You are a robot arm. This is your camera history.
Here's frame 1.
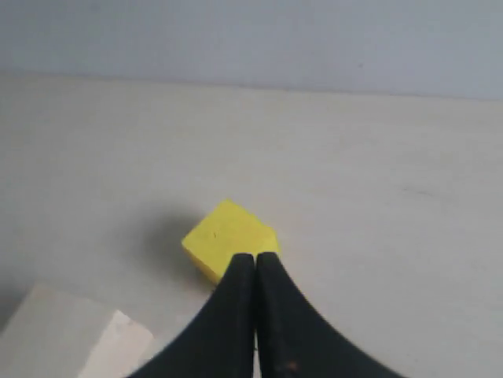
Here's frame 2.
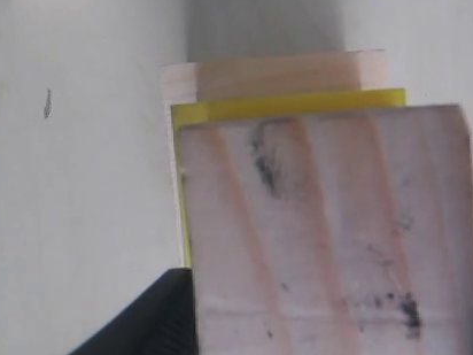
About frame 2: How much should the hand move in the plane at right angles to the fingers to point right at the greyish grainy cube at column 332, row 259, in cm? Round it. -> right 0, then up 2
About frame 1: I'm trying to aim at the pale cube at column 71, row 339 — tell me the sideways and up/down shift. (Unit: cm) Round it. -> left 13, then down 13
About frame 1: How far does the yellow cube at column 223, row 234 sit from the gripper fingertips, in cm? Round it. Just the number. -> 22
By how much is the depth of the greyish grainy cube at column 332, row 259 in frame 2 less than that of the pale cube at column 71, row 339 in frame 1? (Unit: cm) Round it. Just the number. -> 17
